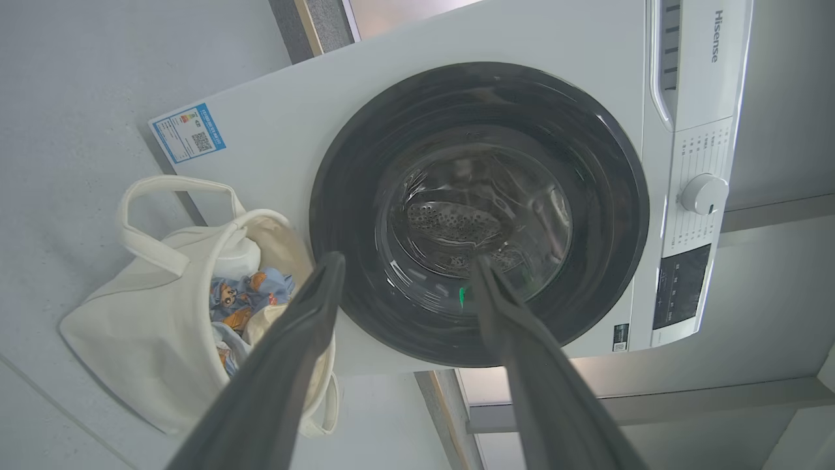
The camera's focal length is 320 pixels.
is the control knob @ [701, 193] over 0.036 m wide yes
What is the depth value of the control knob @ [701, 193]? 441 mm
